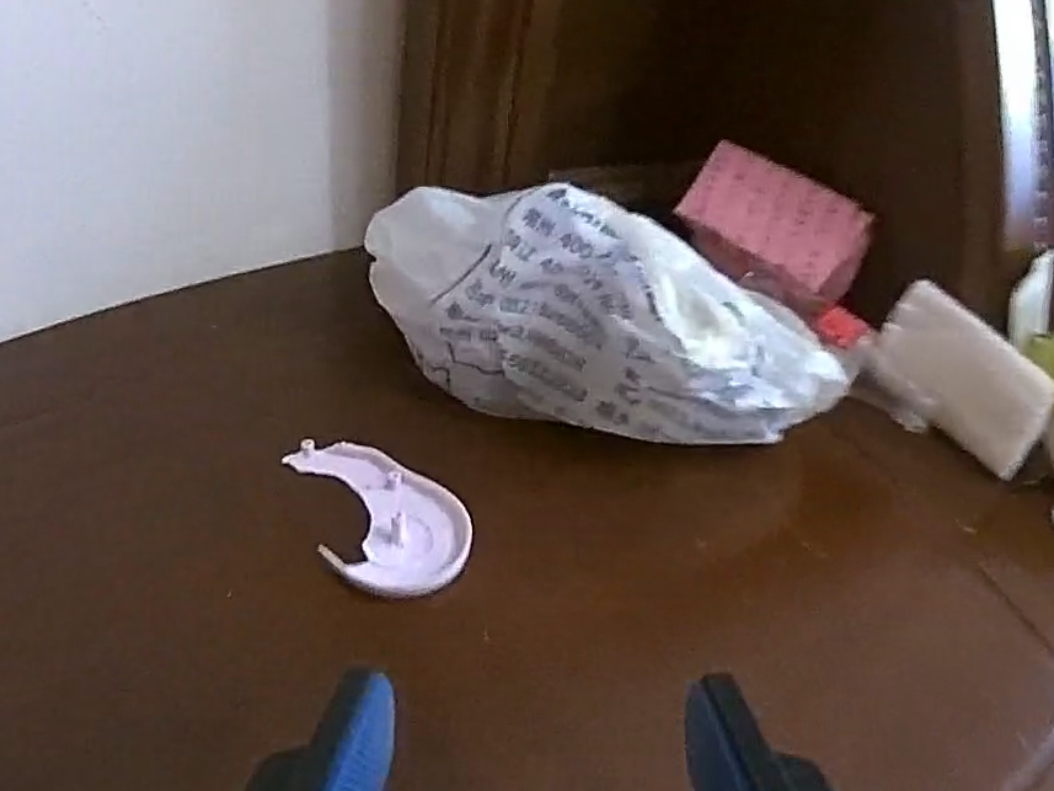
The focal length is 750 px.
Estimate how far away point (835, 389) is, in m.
0.246
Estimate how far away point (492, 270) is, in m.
0.214
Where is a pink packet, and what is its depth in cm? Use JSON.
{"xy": [776, 222], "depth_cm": 30.9}
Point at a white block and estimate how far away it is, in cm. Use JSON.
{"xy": [973, 375], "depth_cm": 26.9}
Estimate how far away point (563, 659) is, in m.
0.197
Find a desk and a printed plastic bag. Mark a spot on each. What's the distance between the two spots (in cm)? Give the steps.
Desk: at (690, 640), depth ≈ 20.5 cm
Printed plastic bag: at (604, 320), depth ≈ 21.6 cm
Gap in the image plane ≈ 9.5 cm
Depth gap = 21.6 - 20.5 = 1.1 cm
Total distance = √(gap in the image plane² + depth gap²) = √(9.5² + 1.1²) = 9.6 cm
